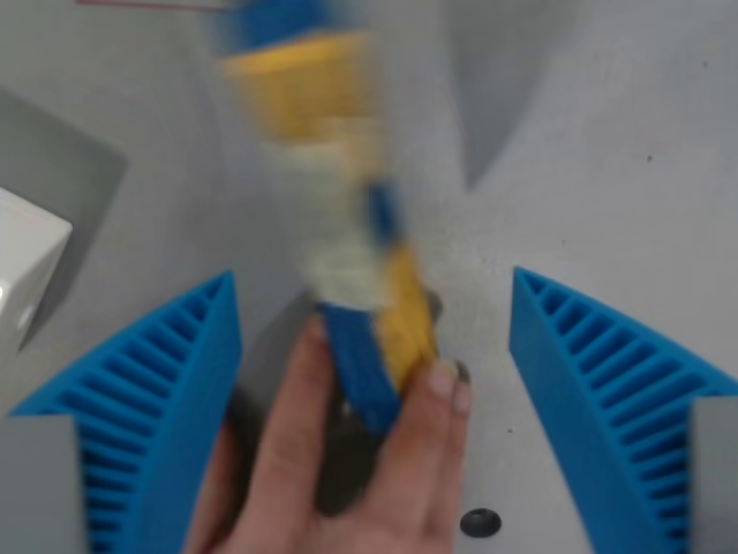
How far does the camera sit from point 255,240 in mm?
246

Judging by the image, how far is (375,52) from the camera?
0.709 ft

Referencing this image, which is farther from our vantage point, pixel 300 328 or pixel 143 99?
pixel 300 328

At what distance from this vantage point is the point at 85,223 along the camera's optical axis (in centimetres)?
24.2

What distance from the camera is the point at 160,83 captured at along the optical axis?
22.1cm

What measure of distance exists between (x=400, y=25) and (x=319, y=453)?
0.451 ft

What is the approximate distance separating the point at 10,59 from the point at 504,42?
0.500ft

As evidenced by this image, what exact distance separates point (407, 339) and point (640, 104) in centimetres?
10.6

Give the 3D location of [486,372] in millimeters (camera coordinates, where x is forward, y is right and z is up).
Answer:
(272, 44, -34)

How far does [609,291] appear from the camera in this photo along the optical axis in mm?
255

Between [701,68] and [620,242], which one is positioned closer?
[701,68]

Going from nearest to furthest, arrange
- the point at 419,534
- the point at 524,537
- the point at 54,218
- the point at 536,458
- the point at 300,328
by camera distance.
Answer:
the point at 419,534 → the point at 54,218 → the point at 300,328 → the point at 536,458 → the point at 524,537

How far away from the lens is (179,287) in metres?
0.254

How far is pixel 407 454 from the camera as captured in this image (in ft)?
0.697

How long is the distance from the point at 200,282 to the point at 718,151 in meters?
0.183

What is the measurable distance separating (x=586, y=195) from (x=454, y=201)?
4.5 centimetres

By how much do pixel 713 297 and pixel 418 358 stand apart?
114 mm

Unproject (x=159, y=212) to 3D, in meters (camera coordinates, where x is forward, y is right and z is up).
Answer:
(0.241, -0.073, 0.024)

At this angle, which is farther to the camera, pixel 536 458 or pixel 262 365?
pixel 536 458

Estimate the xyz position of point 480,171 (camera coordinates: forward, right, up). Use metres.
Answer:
(0.234, 0.036, 0.038)

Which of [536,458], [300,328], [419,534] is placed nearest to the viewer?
[419,534]

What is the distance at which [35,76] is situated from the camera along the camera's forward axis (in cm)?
22.0

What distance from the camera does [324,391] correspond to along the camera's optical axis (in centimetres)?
23.6
